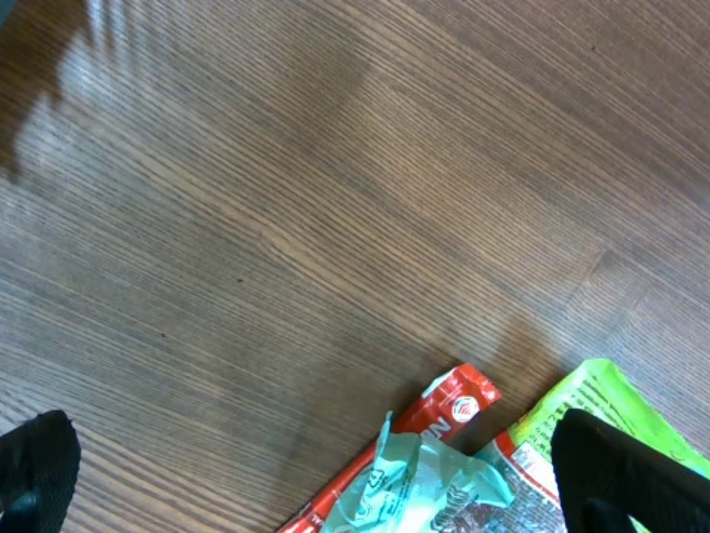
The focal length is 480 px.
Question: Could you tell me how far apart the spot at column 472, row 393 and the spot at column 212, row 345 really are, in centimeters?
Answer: around 13.6 cm

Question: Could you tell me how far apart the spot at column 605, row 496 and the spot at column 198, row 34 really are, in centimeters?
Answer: around 21.8 cm

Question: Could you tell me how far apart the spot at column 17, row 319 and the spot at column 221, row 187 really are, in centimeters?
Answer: around 11.3 cm

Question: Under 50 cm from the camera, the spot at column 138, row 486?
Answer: yep

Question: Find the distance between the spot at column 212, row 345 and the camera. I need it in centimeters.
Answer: around 23.4 cm

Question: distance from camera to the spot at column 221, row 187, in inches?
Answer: around 8.7 in

